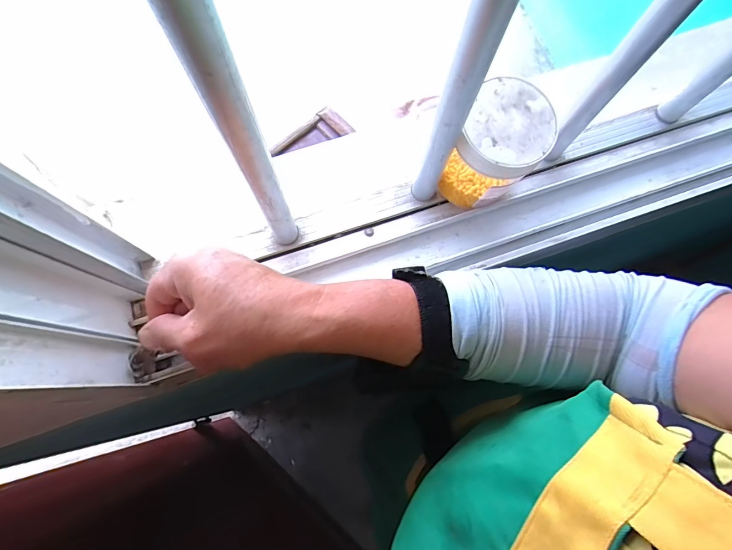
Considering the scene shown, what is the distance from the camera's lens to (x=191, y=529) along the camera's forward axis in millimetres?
719

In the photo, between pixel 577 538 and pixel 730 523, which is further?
pixel 577 538

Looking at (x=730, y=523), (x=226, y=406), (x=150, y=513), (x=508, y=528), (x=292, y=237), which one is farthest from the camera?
(x=226, y=406)

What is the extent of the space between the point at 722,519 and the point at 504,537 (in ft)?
0.318

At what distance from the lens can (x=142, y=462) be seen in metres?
0.697

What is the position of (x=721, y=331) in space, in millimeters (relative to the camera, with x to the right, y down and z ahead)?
(174, 28, 199)

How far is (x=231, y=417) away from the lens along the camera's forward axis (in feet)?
4.229

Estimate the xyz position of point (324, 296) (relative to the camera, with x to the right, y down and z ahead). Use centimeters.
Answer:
(-2.4, 1.2, 23.3)

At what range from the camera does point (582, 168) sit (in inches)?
13.64

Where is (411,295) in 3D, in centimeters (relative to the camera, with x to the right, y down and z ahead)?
(2.7, 1.2, 24.0)

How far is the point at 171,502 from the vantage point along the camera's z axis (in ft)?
2.347

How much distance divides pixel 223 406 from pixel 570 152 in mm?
1246

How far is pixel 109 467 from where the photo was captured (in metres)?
0.613

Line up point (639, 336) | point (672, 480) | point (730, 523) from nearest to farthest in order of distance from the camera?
point (730, 523) → point (672, 480) → point (639, 336)

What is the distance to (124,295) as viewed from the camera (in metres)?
0.297

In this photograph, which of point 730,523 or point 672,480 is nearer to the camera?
point 730,523

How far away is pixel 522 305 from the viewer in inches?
9.60

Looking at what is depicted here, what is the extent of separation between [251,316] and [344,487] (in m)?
1.216

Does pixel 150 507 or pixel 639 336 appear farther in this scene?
pixel 150 507

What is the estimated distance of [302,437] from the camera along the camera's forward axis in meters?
1.297

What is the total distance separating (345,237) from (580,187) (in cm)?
20.1

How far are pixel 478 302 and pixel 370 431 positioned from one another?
0.569 meters

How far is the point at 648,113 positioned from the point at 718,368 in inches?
10.27
